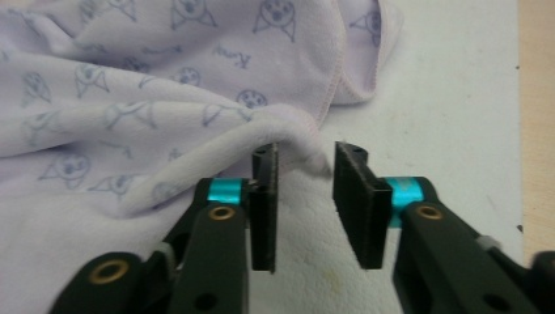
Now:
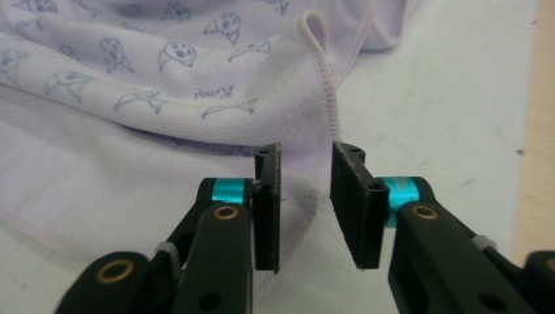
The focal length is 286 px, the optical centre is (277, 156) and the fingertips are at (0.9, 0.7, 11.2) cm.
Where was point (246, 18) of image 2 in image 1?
[206, 73]
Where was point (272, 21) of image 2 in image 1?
[233, 76]
